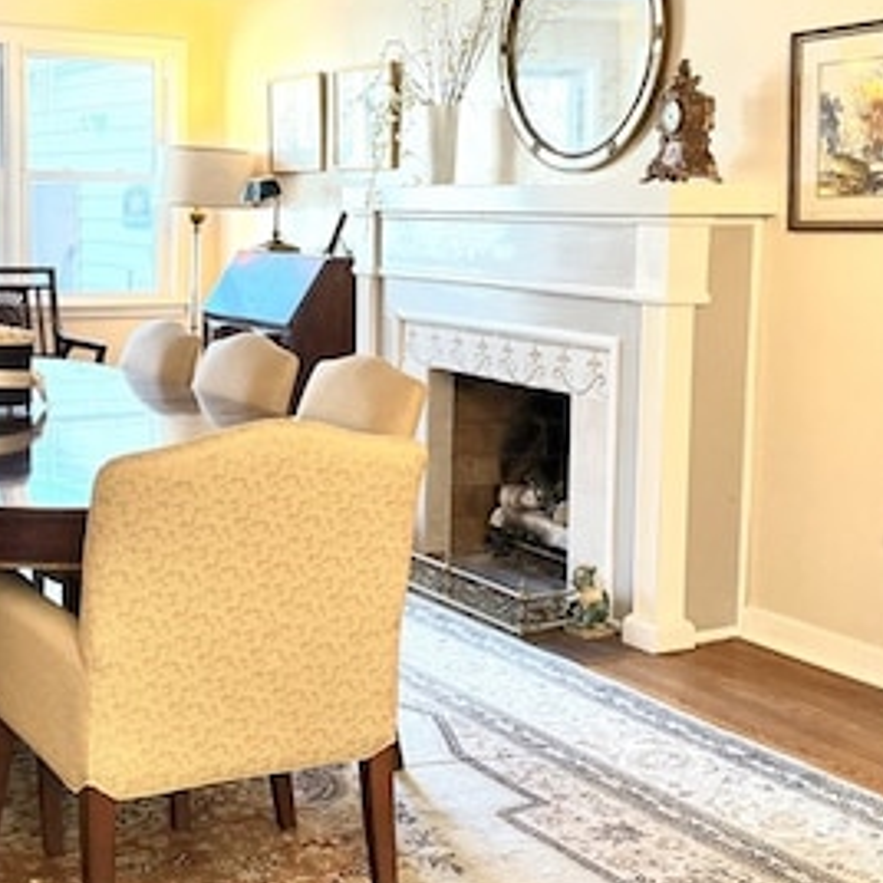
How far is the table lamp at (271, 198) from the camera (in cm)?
692.0
